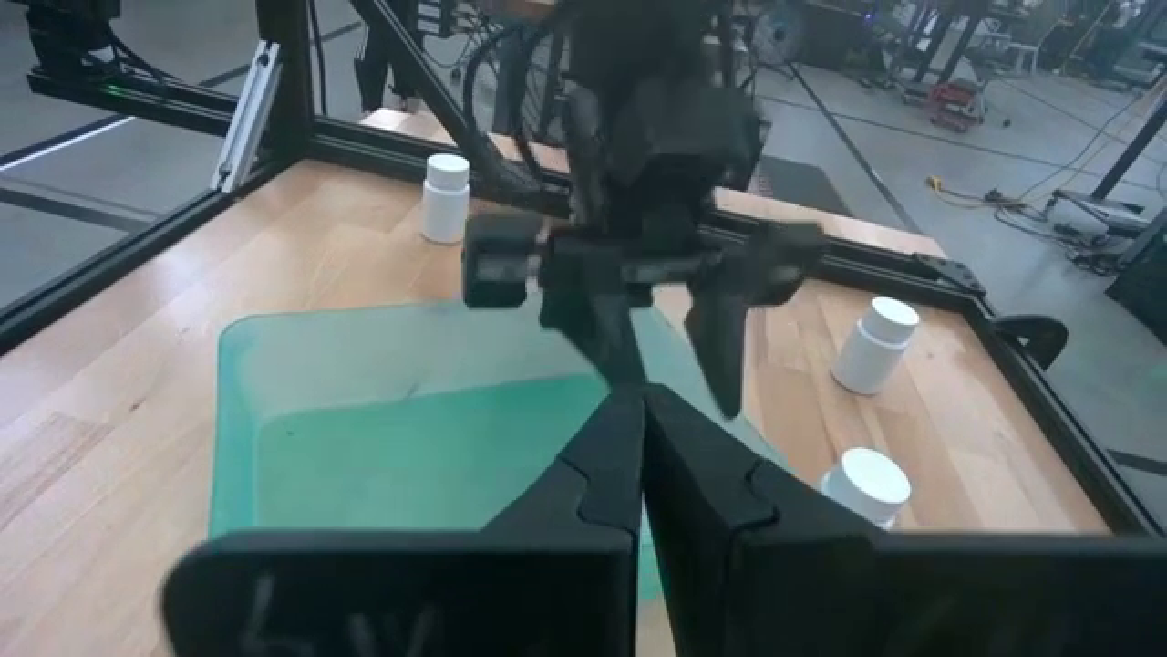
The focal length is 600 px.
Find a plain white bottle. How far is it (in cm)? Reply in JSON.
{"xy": [447, 166], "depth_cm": 50.2}
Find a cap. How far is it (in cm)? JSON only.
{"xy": [888, 320], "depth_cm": 44.3}
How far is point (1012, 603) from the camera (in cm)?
3.6
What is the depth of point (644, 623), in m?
0.29
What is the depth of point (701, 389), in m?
0.35
